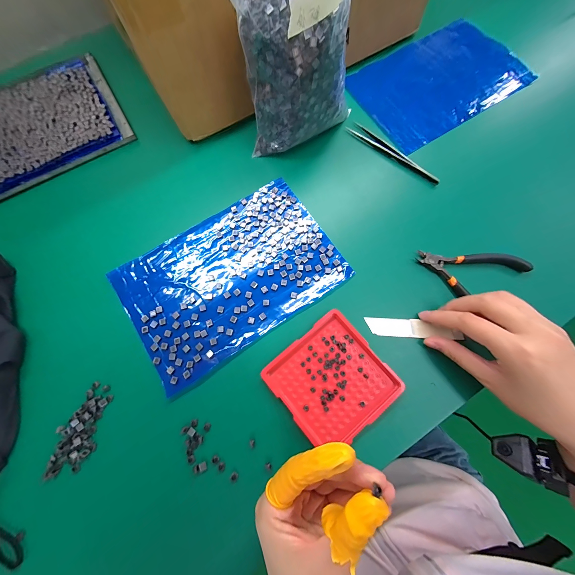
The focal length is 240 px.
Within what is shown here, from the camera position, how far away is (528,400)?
188 mm

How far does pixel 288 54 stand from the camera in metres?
0.21

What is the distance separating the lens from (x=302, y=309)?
255 millimetres

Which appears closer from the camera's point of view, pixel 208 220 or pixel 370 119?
pixel 208 220

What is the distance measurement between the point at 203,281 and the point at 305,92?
216 millimetres

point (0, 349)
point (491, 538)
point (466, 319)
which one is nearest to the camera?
point (466, 319)

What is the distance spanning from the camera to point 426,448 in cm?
38.5

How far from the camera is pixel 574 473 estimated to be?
21.0 cm

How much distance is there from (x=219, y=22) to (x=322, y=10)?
0.10 m

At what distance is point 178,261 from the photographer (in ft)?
0.90

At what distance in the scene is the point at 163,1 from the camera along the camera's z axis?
197 millimetres

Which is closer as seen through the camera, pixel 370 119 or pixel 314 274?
pixel 314 274

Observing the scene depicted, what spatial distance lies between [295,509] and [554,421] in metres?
0.20

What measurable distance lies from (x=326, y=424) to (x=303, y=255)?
0.563 ft

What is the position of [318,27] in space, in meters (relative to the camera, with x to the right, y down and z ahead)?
(0.026, -0.212, 0.198)

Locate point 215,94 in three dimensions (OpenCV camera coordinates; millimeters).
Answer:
(-81, -219, 276)

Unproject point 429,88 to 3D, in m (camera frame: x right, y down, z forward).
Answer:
(0.195, -0.272, 0.332)

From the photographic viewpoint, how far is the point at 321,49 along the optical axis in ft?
0.69

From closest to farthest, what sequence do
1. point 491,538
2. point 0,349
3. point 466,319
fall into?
point 466,319
point 0,349
point 491,538

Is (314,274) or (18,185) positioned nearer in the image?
(314,274)

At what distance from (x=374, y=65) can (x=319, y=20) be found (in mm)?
215

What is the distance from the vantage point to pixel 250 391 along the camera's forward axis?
0.771 ft

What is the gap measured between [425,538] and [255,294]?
337 mm
